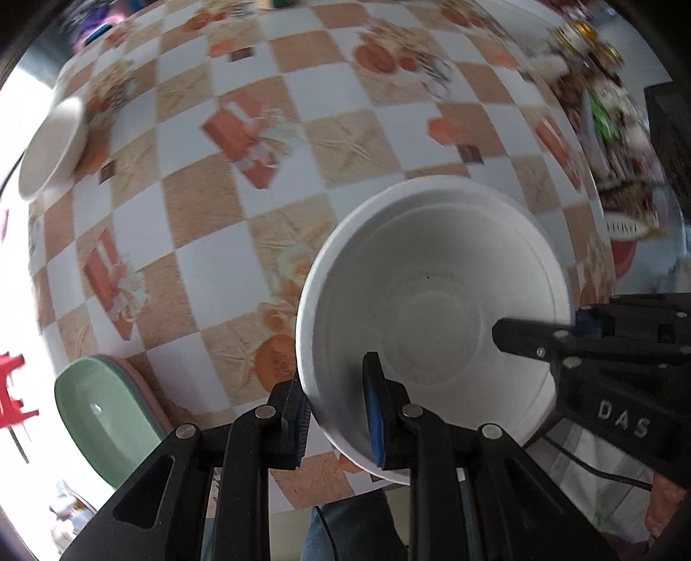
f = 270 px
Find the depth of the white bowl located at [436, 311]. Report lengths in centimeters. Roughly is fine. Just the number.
15
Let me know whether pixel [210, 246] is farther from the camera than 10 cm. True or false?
true
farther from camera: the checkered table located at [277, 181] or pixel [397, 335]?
checkered table located at [277, 181]
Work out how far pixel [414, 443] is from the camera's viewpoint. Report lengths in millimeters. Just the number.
66
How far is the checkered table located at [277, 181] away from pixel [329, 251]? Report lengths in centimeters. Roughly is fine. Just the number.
12
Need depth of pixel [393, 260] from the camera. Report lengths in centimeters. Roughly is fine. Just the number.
13
